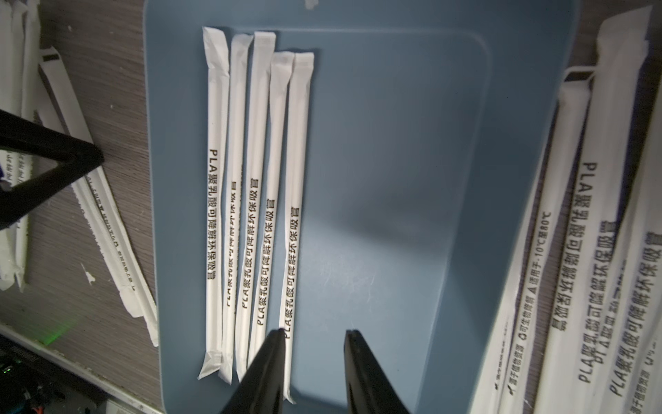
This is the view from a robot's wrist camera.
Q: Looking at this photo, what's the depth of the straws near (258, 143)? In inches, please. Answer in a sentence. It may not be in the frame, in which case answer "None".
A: The camera sees the straws near (258, 143) at a depth of 5.9 inches.
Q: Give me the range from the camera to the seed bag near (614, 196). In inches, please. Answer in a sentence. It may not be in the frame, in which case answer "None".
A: None
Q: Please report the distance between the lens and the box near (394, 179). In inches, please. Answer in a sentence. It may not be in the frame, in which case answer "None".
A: The distance between the lens and the box near (394, 179) is 5.5 inches.
